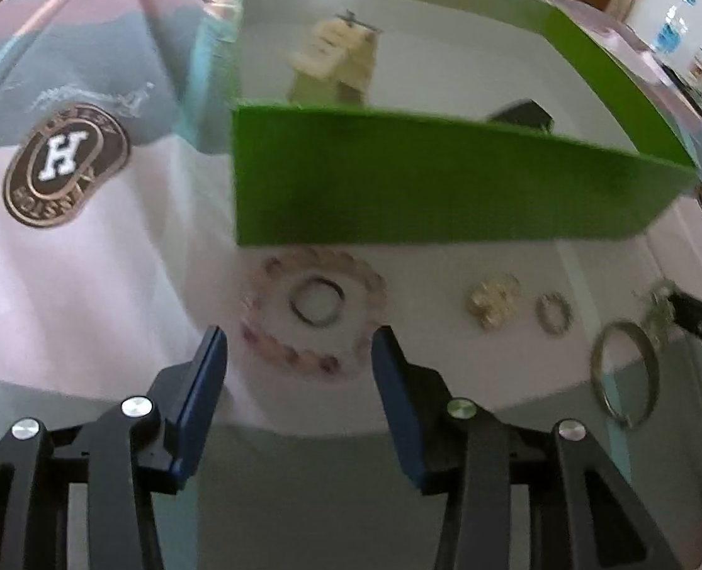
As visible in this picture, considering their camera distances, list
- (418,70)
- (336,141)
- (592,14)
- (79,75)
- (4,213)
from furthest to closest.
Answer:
(592,14), (418,70), (79,75), (4,213), (336,141)

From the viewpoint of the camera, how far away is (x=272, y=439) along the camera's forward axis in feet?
0.410

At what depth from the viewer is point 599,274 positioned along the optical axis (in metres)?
0.201

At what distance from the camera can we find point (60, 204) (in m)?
0.139

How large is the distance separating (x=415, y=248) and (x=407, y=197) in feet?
0.124

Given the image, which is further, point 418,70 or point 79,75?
point 418,70

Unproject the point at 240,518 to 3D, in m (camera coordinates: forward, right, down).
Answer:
(0.110, -0.034, 0.080)

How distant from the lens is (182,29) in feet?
0.722

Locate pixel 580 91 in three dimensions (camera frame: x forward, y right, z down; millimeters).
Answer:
(256, 201, -152)

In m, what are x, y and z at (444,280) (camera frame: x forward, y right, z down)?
(0.172, 0.042, -0.001)

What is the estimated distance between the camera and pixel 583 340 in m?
0.176

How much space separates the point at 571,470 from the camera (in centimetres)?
6.3

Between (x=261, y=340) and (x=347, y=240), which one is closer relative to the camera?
(x=261, y=340)

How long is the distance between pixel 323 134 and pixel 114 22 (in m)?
0.265

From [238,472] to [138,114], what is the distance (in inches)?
7.29

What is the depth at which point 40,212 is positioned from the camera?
0.136 meters

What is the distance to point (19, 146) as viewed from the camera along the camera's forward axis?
0.482 ft

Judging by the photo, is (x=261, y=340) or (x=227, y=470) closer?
(x=227, y=470)

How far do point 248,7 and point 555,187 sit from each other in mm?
234

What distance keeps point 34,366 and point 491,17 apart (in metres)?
0.385

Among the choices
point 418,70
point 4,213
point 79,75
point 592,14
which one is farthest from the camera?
point 592,14

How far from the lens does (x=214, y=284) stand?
14.4 centimetres

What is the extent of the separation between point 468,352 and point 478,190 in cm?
6.6
